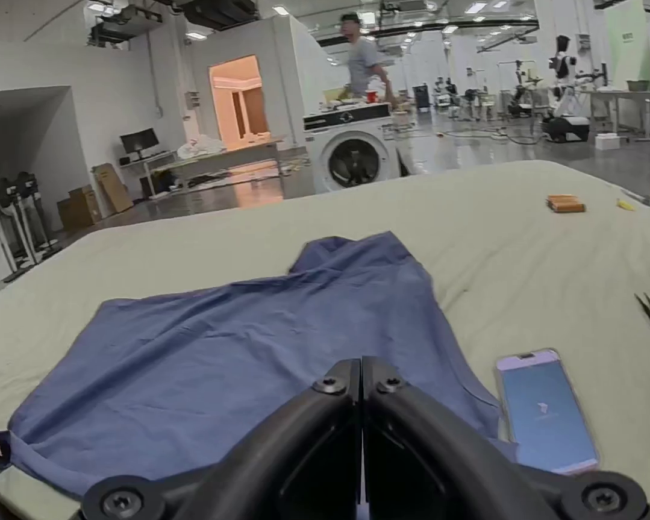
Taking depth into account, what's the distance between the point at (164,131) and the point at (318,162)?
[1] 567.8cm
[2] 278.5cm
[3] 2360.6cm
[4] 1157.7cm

[1]

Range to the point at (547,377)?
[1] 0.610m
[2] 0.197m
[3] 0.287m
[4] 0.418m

[3]

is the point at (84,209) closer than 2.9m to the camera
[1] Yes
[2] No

[2]

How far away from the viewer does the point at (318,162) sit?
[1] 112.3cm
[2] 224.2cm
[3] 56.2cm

[2]

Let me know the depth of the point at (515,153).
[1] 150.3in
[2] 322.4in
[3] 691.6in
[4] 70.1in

[1]

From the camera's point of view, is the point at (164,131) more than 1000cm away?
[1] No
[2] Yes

[1]

